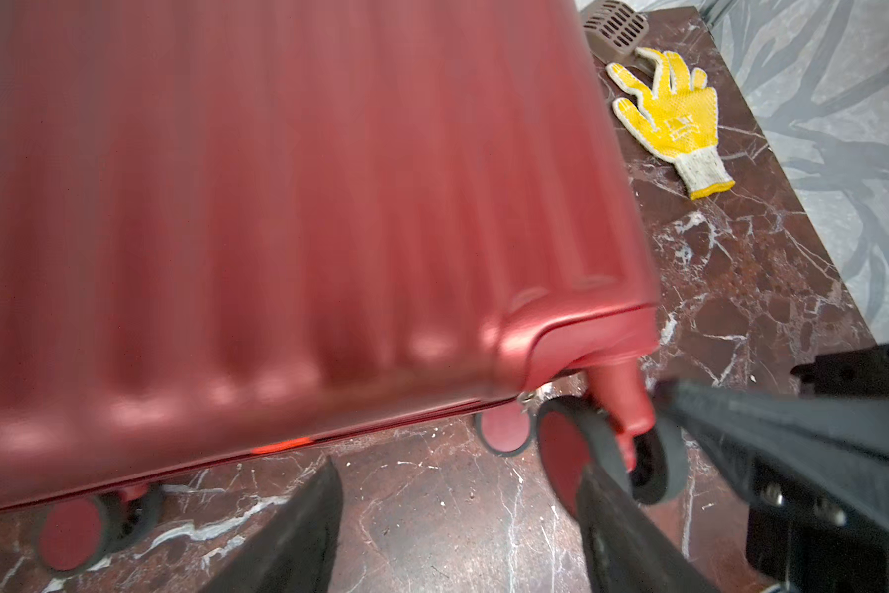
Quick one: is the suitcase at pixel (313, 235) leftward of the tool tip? Yes
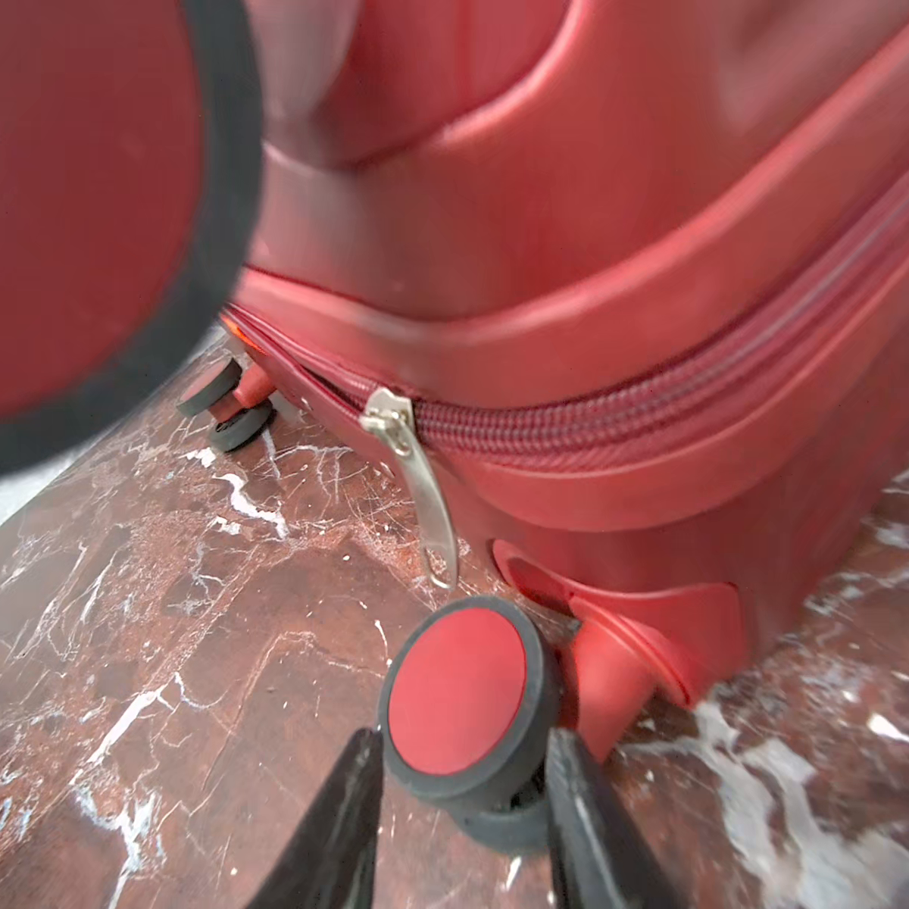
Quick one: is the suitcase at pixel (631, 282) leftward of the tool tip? No
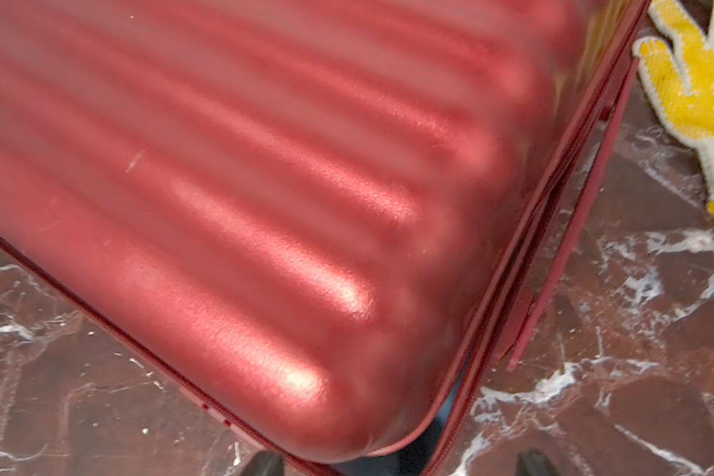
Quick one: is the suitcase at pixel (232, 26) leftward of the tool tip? Yes
